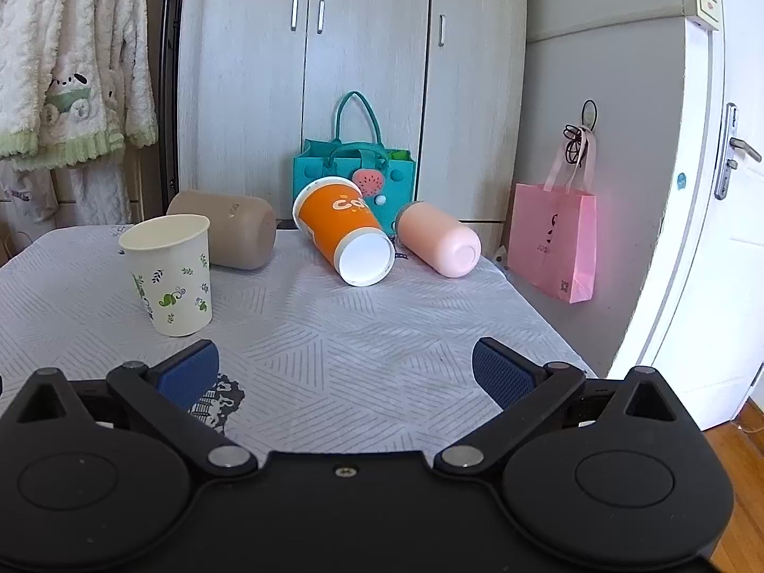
Q1. Scanning the image column by column from left to right, which do you reach first, the pink cup at (435, 236) or the paper cup at (167, 253)?
A1. The paper cup.

Q2. Looking at the front of a transparency of this image, is the paper cup at (167, 253) on the left or right of the pink cup at (435, 236)?
A2. Left.

Q3. If pixel size alone were used to judge real size, would that method underestimate or overestimate the paper cup at (167, 253) relative to the pink cup at (435, 236)?
A3. Overestimate.

